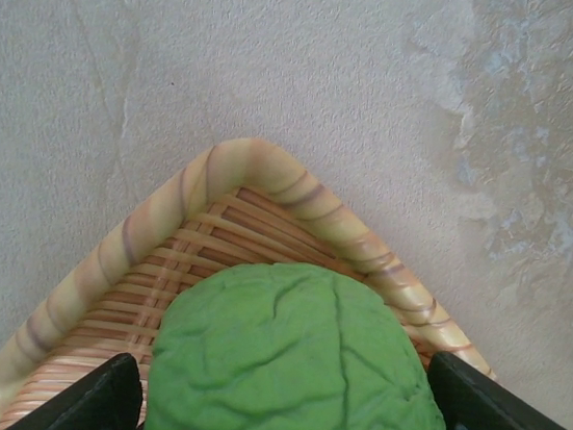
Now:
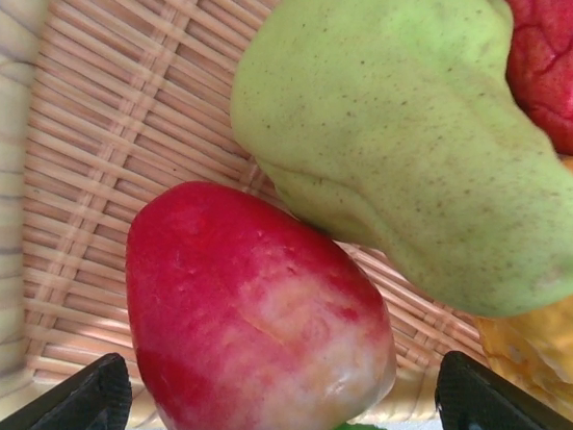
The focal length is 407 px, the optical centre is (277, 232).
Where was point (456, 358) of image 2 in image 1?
on the gripper
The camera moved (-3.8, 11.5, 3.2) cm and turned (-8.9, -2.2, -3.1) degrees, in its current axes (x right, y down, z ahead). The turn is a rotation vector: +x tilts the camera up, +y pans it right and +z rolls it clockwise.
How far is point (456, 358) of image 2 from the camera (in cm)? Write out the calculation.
Match in image 1: it moves with the camera, so can't triangulate
Depth by eye ≈ 8.7 cm
